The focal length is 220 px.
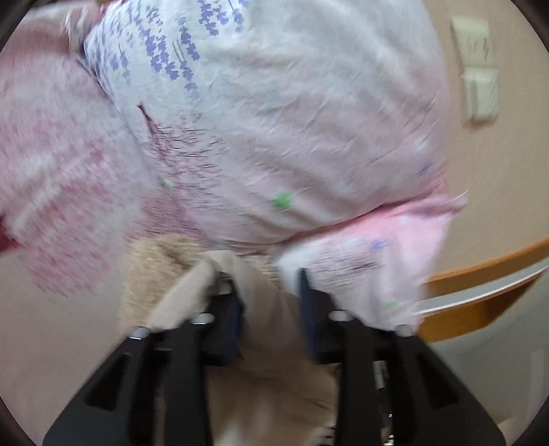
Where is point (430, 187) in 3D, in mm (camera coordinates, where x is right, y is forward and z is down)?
(236, 263, -54)

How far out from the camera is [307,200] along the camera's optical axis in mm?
248

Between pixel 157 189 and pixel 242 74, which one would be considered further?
pixel 157 189

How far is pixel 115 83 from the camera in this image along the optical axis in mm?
131

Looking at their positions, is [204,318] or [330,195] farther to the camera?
[330,195]

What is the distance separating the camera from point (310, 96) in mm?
165

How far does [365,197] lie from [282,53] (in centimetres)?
20.0

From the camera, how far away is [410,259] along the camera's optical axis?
0.297 m

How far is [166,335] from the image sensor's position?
7.2cm

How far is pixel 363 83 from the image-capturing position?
158 mm

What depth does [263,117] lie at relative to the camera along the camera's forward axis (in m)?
0.174

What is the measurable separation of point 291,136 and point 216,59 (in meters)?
0.098

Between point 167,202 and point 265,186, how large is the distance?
0.114 metres

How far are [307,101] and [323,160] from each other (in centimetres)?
6.5

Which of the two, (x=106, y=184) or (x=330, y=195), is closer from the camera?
(x=106, y=184)

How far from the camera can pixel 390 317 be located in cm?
36.5

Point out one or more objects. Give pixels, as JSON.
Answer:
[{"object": "coat", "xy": [267, 309]}]

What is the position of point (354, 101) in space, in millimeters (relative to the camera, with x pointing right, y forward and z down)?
(74, 170, -113)
